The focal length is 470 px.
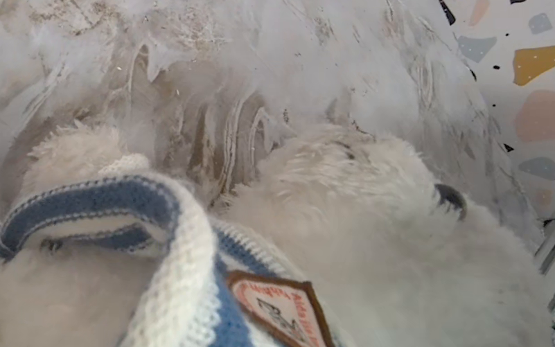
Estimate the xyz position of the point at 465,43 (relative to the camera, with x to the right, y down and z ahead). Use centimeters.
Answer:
(23.2, -16.5, 72.8)

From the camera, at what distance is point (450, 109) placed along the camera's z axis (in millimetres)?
571

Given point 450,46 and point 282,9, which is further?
point 450,46

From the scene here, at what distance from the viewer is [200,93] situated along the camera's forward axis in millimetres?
279

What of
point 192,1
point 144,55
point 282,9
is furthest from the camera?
point 282,9

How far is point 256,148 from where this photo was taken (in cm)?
30.5

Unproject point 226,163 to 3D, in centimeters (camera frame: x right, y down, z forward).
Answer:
(-3.2, -0.5, 28.1)

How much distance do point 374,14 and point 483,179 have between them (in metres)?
0.201

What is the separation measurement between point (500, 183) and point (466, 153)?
0.068 meters

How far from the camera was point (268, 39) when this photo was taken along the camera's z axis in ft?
1.147

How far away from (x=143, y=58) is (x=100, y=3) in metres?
0.037

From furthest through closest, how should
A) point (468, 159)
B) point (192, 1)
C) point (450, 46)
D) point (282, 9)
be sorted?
point (450, 46)
point (468, 159)
point (282, 9)
point (192, 1)

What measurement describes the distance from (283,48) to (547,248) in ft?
1.444

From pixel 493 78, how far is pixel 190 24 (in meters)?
0.539

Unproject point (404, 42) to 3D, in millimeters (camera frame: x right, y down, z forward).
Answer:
(119, -126, 536)

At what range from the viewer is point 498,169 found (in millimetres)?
621

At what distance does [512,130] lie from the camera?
0.732 metres

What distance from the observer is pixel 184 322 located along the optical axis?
83 mm

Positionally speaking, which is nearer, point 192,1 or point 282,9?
point 192,1

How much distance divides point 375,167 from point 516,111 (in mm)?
594

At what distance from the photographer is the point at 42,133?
0.624 feet

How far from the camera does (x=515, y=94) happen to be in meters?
0.720
